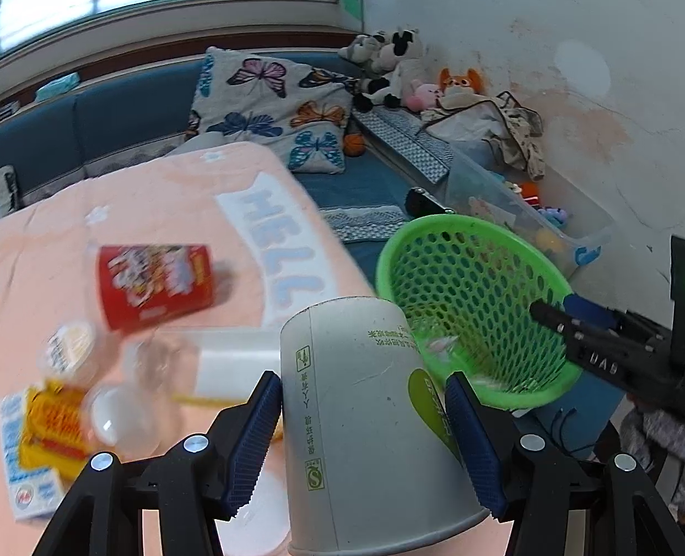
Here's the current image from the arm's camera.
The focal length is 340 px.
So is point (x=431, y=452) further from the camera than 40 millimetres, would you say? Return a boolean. True
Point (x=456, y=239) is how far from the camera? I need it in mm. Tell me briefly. Looks like 447 millimetres.
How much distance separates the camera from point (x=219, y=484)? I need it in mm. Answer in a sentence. That's 64 millimetres.
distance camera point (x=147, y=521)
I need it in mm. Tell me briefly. About 164 millimetres.
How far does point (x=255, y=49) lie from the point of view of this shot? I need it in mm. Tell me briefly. Around 1201 millimetres.
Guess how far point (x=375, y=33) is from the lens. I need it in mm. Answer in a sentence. I'd estimate 1275 millimetres.
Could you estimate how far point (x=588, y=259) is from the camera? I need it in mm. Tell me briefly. 645 millimetres.
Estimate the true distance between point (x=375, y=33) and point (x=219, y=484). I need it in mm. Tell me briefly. About 1704 millimetres, straight-line.
